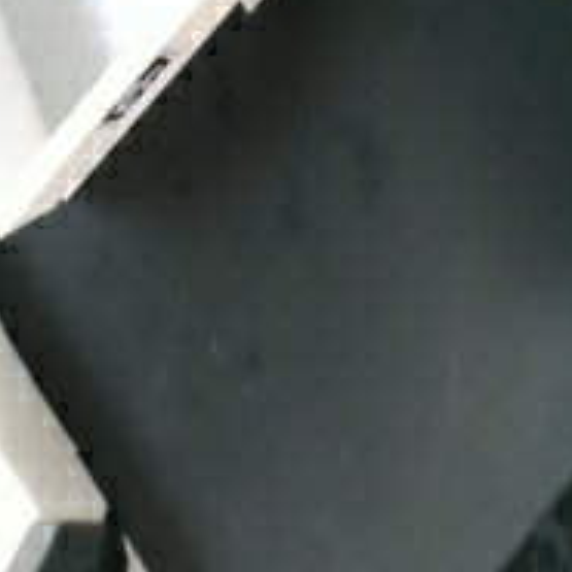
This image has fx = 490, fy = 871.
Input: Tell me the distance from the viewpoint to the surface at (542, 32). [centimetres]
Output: About 17.0 cm
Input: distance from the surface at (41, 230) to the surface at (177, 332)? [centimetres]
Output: About 5.2 cm
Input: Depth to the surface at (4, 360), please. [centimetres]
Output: About 17.9 cm
